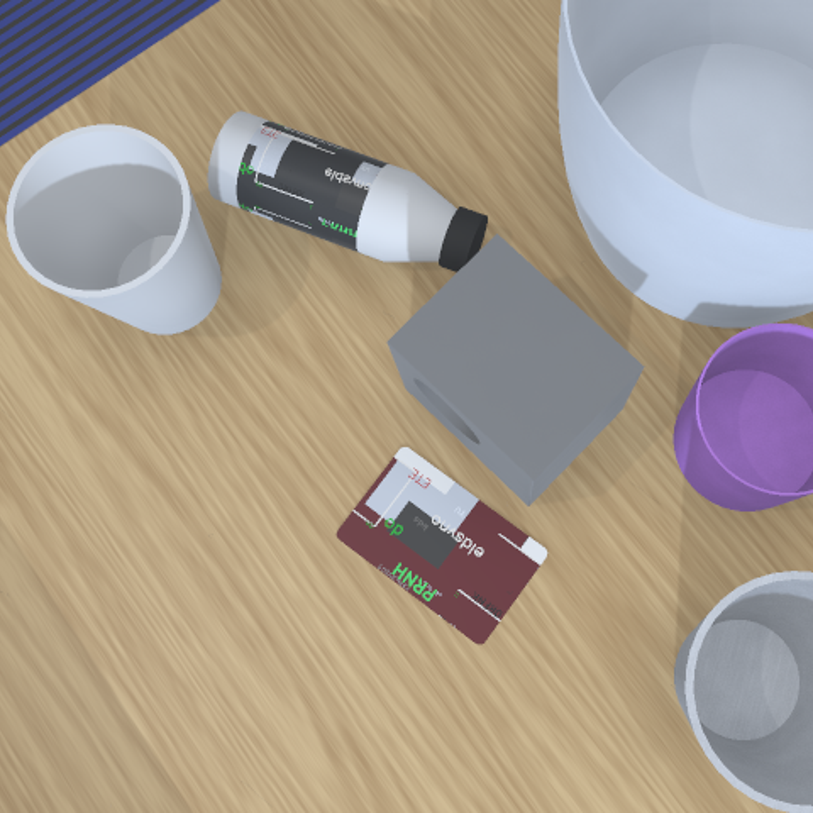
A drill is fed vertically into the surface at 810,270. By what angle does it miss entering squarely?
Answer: 89°.
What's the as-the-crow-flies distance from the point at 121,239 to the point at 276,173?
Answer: 3.5 inches.
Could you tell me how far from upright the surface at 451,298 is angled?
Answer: 90°.
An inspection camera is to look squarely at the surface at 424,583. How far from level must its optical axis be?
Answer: 90°.
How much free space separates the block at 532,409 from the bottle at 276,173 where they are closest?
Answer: 0.5 inches.
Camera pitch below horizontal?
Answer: 76°.
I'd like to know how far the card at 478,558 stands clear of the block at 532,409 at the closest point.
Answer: 0.4 inches.
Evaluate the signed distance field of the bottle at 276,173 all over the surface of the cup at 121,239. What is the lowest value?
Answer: 0.6 inches.
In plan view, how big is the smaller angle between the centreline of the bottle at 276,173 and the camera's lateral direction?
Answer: 22°.
